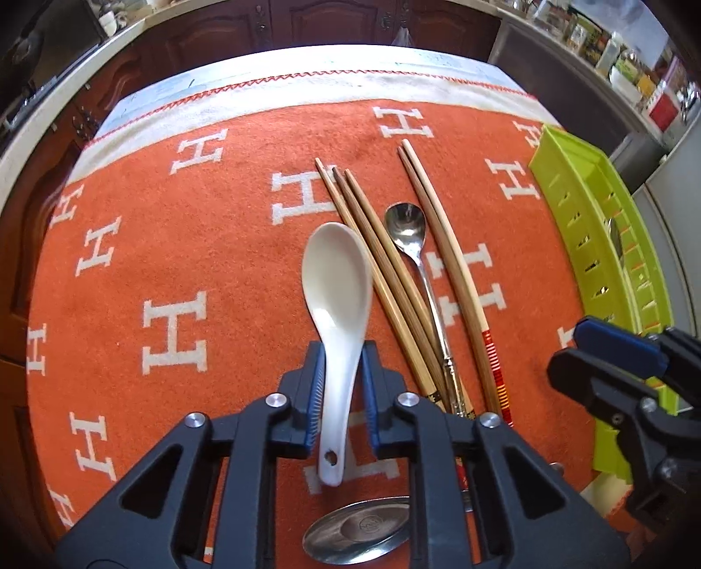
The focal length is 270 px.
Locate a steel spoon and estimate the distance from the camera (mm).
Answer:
(405, 228), 151 mm

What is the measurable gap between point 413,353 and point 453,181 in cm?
12.9

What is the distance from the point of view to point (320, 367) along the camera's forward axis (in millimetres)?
98

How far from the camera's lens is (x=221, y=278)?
0.142m

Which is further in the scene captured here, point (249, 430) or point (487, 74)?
point (487, 74)

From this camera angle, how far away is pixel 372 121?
0.200 meters

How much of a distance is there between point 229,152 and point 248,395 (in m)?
0.173

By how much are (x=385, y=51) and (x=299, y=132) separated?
25.4 centimetres

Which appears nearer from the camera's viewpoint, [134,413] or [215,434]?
[215,434]

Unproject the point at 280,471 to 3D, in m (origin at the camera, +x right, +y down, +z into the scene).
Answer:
(-0.031, 0.097, 0.105)

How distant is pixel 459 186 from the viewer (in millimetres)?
177

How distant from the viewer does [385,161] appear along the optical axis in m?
0.182

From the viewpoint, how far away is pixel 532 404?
11.9cm

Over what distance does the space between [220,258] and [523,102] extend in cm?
42.7

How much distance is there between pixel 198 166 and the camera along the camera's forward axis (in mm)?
175

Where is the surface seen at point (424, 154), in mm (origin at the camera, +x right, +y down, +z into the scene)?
(63, -94, 188)

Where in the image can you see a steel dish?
[357,536]

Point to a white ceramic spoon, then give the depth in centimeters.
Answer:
(338, 280), 13.1 centimeters

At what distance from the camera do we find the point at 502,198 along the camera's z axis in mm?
177

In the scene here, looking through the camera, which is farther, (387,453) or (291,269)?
(291,269)
